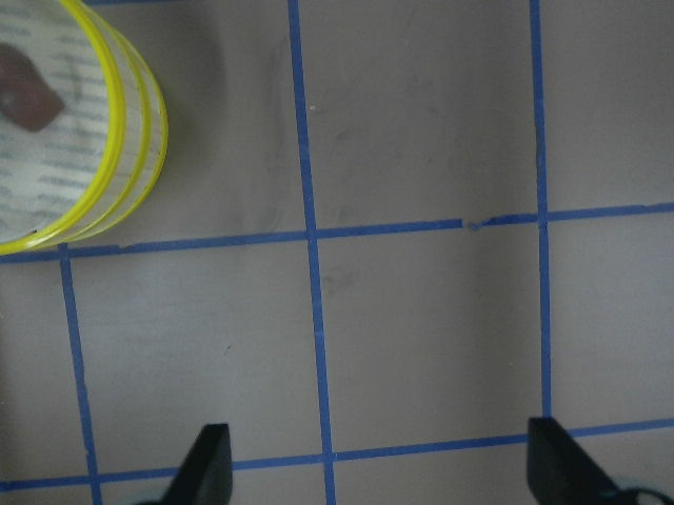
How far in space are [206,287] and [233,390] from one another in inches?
4.35

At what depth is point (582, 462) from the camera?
117 millimetres

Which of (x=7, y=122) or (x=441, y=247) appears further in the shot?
(x=441, y=247)

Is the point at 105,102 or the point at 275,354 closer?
the point at 105,102

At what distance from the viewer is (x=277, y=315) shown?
1.622 feet

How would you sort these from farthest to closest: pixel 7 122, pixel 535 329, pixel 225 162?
pixel 535 329 → pixel 225 162 → pixel 7 122

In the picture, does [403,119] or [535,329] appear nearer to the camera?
[403,119]

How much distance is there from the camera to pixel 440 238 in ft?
1.623

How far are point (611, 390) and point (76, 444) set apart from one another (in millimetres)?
566

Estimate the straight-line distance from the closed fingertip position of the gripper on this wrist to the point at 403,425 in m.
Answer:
0.381

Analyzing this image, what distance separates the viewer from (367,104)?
476 millimetres

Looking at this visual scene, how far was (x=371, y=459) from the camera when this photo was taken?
51.7 centimetres

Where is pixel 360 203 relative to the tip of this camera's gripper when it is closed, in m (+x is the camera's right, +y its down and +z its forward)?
(0.006, -0.106, 0.327)

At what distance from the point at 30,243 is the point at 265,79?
9.83 inches

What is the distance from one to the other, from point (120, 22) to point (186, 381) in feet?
1.162

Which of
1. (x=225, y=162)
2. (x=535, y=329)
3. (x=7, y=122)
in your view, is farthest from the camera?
(x=535, y=329)

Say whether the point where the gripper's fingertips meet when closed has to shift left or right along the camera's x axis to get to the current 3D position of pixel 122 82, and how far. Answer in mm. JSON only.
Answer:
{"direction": "left", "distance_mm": 173}

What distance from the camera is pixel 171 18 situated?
45.7 cm

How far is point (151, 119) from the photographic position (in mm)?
414

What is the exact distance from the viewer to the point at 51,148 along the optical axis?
0.382 m

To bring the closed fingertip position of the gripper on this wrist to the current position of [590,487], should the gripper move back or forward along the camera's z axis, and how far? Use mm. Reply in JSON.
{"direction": "back", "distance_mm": 50}

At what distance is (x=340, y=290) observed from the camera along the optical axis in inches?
19.50

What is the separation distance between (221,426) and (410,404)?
405 mm

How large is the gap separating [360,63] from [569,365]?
38.1 centimetres

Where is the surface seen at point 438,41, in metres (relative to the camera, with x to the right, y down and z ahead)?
(0.092, -0.202, 0.472)

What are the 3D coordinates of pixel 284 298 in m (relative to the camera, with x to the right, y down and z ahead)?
(-0.059, 0.050, 0.493)

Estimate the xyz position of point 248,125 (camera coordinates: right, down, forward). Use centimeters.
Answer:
(-9.3, -12.0, 47.2)
